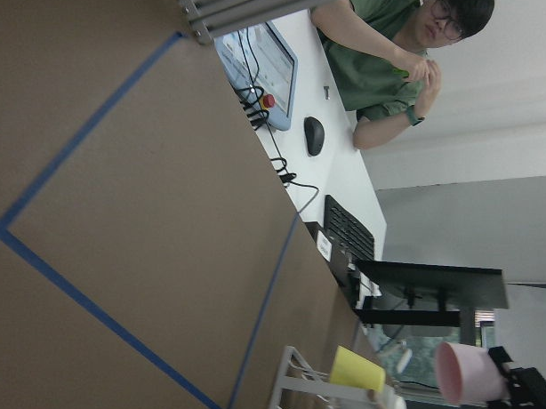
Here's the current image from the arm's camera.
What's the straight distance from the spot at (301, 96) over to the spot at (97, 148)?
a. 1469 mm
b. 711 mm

b

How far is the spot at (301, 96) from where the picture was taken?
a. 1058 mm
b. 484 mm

a

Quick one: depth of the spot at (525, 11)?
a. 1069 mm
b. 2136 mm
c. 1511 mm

b

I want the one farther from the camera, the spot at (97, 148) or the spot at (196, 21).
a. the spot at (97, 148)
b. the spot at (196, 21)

b

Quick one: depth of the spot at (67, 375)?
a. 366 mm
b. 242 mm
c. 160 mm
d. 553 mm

a

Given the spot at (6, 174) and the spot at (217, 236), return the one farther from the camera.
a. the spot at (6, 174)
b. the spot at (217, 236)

b

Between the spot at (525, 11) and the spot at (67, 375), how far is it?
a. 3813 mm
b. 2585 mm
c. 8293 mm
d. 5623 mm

b

